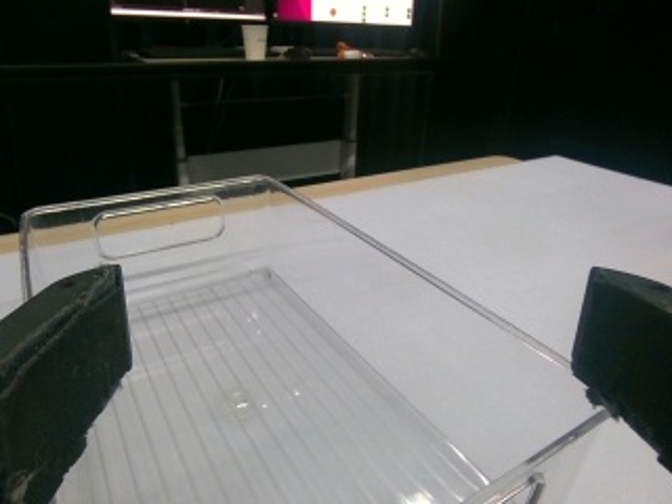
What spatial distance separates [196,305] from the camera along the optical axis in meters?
0.318

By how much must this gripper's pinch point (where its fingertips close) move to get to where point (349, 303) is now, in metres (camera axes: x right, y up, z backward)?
(0.005, -0.024, -0.172)

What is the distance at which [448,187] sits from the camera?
0.572 m

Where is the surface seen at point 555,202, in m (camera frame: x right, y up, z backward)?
(0.254, 0.057, -0.542)

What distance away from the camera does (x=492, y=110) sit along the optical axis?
52.75 inches

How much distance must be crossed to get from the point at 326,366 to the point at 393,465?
7.2 cm

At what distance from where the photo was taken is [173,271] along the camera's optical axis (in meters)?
0.358

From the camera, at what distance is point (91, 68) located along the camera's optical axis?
94.5 centimetres

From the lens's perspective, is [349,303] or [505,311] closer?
[349,303]

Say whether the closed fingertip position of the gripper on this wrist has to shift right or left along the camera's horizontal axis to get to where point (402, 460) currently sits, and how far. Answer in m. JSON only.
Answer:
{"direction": "right", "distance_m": 0.027}

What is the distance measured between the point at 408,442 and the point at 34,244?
22.5 centimetres

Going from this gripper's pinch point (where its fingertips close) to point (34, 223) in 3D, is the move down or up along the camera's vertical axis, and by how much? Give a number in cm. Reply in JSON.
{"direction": "up", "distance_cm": 2.4}

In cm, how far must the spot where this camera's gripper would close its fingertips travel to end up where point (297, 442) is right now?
13.8

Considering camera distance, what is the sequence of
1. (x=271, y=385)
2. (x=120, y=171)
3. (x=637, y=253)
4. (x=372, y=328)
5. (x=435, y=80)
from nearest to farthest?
(x=271, y=385)
(x=372, y=328)
(x=637, y=253)
(x=120, y=171)
(x=435, y=80)

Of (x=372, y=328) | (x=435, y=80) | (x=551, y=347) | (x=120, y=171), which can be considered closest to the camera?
(x=372, y=328)

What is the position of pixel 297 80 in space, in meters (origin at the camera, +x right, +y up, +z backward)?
(-0.160, 0.697, -1.848)

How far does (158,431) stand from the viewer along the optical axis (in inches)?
8.67

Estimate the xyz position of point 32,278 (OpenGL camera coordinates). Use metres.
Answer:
(-0.142, -0.012, -0.205)

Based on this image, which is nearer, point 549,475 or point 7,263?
point 549,475

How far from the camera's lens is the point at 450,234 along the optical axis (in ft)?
1.478

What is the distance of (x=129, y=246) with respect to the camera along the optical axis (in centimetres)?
39.2

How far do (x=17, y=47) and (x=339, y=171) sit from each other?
1.278m

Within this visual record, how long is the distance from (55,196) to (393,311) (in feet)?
4.798

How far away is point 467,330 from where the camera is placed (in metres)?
0.200

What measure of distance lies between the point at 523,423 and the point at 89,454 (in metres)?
0.194

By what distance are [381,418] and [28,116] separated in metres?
1.469

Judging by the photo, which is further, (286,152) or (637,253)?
(286,152)
